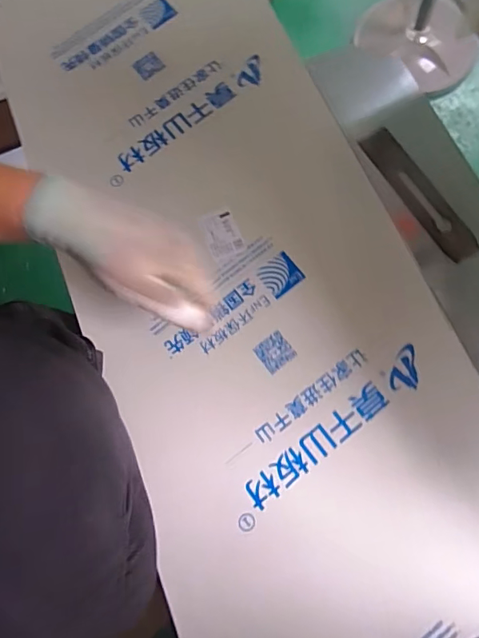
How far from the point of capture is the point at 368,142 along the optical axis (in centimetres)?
54.1

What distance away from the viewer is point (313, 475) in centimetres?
46.7

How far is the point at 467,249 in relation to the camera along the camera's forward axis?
0.499 meters

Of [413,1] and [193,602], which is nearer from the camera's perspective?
[193,602]

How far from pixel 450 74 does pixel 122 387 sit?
1697 millimetres

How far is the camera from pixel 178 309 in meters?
0.374

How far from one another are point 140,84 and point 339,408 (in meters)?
0.458

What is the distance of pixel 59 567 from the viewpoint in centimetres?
31.0

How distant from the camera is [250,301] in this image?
1.685 feet

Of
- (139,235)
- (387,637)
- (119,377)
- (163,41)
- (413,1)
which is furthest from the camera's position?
(413,1)

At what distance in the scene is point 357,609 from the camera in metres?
0.434

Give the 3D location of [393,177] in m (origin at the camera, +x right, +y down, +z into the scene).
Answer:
(0.178, -0.166, 0.534)

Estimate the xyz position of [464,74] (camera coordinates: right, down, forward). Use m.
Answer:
(0.785, -0.858, 1.596)

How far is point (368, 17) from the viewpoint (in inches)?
65.57

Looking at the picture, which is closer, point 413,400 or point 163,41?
point 413,400

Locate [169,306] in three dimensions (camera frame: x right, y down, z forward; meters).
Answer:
(-0.054, -0.012, 0.372)

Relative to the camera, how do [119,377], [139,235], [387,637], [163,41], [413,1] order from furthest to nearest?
[413,1], [163,41], [119,377], [387,637], [139,235]

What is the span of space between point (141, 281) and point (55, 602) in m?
0.218

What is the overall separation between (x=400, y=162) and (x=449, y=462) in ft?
1.066

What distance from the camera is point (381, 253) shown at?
1.735 feet

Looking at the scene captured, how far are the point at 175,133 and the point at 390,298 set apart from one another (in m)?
0.324

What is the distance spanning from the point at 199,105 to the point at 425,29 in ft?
4.440

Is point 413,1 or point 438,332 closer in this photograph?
point 438,332
